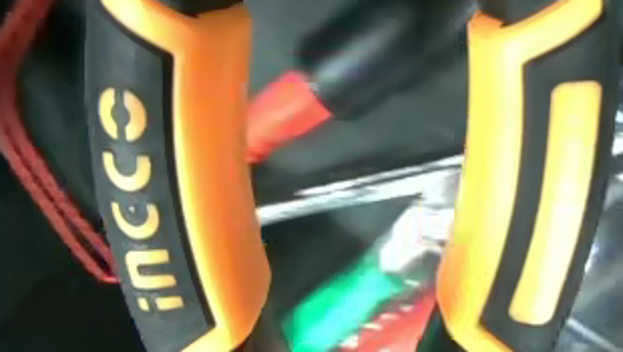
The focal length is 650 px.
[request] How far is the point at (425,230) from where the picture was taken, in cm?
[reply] 14.1
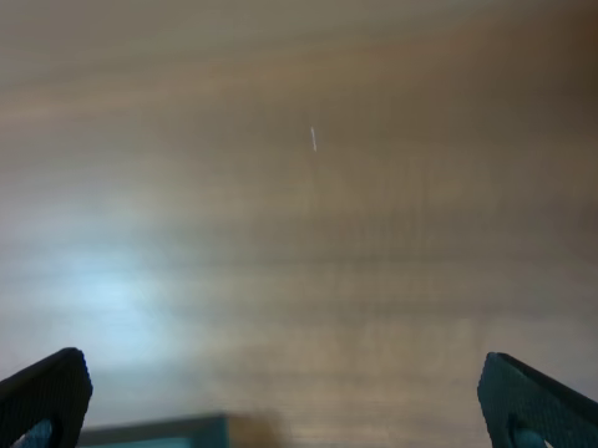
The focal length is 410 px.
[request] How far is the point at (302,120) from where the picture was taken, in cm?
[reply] 37.7
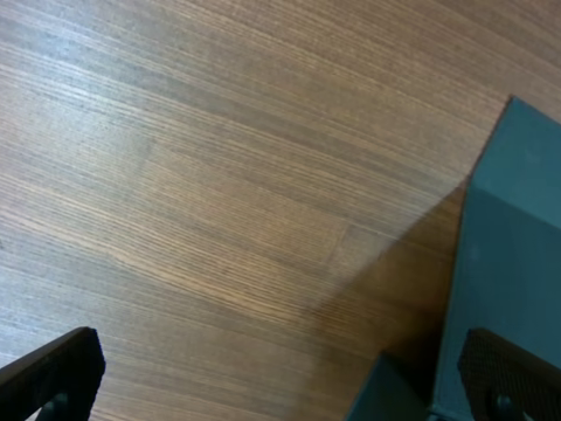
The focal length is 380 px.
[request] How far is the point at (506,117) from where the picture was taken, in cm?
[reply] 31.0
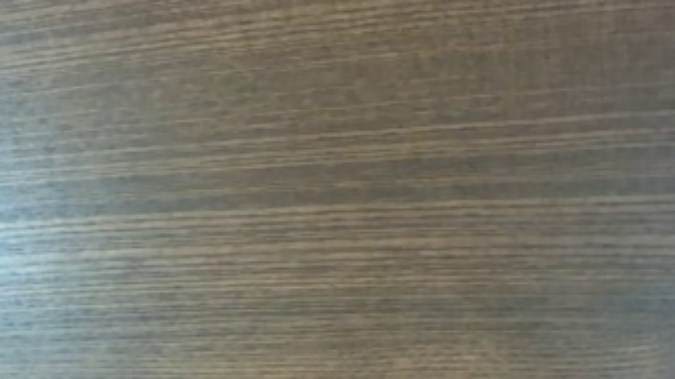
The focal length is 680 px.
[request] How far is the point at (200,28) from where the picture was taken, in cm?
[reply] 24.1
